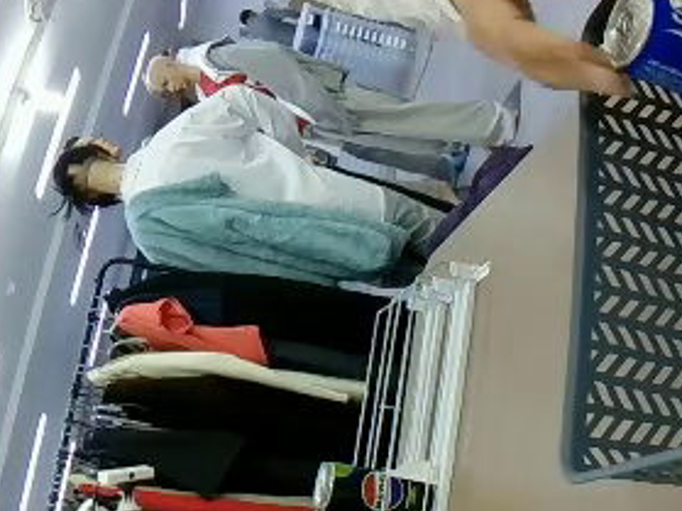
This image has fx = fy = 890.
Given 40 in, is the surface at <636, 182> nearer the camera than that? yes
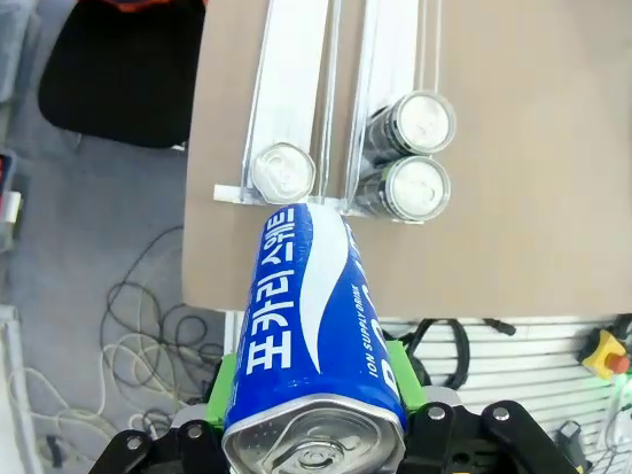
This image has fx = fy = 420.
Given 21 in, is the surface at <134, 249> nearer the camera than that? no
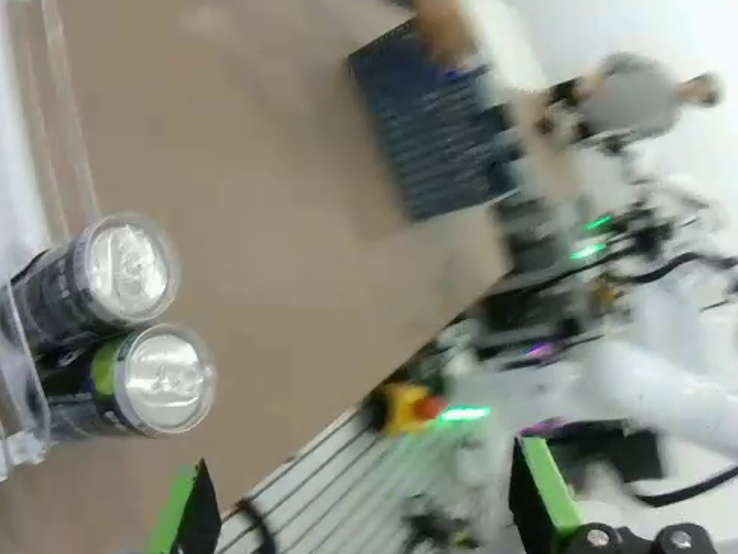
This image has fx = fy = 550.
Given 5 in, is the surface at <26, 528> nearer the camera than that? no
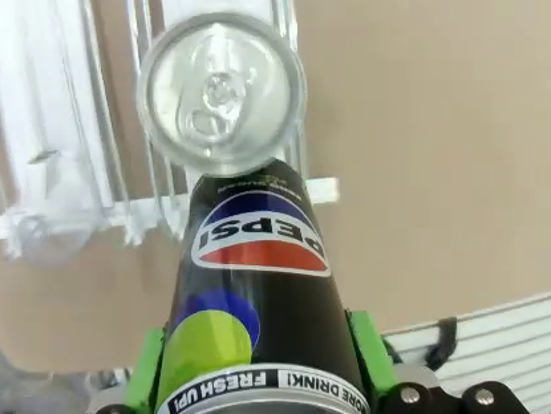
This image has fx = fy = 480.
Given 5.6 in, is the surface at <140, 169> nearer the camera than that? no
